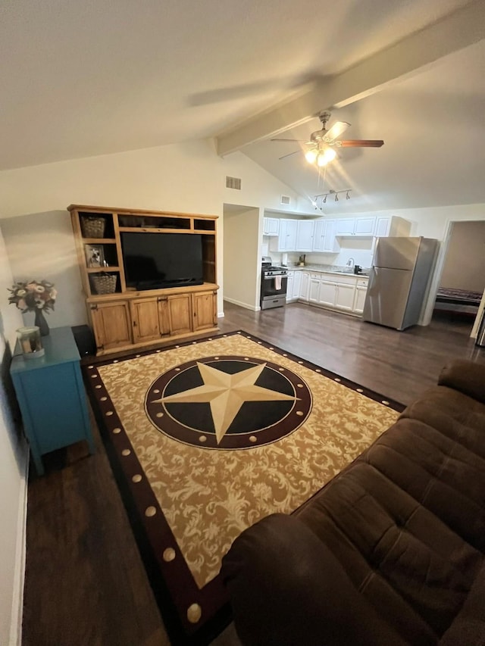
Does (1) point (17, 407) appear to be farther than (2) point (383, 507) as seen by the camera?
Yes

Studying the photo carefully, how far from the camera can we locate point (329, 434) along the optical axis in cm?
219

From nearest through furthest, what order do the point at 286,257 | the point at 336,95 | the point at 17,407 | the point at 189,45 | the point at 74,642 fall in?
the point at 74,642 → the point at 189,45 → the point at 17,407 → the point at 336,95 → the point at 286,257

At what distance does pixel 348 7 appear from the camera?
159cm

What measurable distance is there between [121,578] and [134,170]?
4.32 m

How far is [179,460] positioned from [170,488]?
0.72ft

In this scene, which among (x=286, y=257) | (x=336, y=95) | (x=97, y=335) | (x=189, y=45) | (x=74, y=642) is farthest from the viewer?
(x=286, y=257)

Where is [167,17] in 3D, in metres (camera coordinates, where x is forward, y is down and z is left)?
(1.18, -1.37, 0.33)

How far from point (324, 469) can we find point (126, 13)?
2.64 metres

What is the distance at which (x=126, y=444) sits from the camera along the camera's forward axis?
2.04 m

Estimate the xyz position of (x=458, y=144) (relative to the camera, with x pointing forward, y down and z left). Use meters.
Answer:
(3.25, -2.21, -2.67)

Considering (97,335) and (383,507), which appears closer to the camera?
(383,507)

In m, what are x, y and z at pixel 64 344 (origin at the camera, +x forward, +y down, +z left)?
(1.99, 0.17, 1.35)

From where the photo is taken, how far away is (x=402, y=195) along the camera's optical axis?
15.5 feet

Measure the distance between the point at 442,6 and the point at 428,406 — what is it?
2641mm

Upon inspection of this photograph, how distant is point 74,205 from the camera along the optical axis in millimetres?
3016

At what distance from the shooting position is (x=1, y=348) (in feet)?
5.86

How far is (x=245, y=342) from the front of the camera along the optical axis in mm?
3963

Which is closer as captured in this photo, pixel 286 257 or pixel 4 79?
pixel 4 79

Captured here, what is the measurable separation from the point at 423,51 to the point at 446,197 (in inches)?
123

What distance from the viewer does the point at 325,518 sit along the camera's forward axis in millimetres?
1072

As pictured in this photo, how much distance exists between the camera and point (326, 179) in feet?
16.4

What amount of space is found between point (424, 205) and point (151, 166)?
15.6 ft
